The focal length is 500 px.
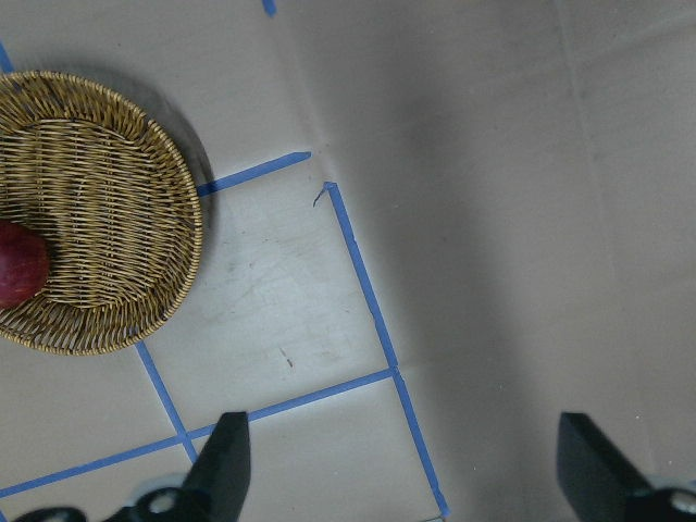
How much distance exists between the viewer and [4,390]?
514mm

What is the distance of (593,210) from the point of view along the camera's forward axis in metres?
0.48

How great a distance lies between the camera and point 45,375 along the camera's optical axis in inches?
20.09

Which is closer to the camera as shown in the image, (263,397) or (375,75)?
(375,75)

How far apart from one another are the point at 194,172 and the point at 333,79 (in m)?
0.15

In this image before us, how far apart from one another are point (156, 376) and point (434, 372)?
0.935 feet

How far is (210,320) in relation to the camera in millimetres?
500

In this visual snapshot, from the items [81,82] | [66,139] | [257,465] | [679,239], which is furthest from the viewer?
[257,465]

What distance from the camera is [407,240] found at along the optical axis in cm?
48.6

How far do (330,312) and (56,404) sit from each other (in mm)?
301

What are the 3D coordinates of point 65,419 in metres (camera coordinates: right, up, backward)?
(-0.299, -0.166, -0.523)

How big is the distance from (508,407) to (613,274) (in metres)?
0.17

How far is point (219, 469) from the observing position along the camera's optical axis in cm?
12.0

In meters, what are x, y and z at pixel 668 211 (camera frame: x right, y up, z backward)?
(0.305, 0.047, -0.486)

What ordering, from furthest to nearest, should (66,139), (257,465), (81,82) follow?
1. (257,465)
2. (66,139)
3. (81,82)

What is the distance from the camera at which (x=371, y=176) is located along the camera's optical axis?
0.47 m

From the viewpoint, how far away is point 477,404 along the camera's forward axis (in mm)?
528

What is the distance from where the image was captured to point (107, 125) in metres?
0.45

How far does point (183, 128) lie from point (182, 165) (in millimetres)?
42

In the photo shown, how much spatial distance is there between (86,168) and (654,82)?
526 mm

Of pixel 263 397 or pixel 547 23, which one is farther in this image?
pixel 263 397

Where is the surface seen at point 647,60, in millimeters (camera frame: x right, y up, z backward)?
(267, 181, -454)

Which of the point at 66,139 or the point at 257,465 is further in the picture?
the point at 257,465
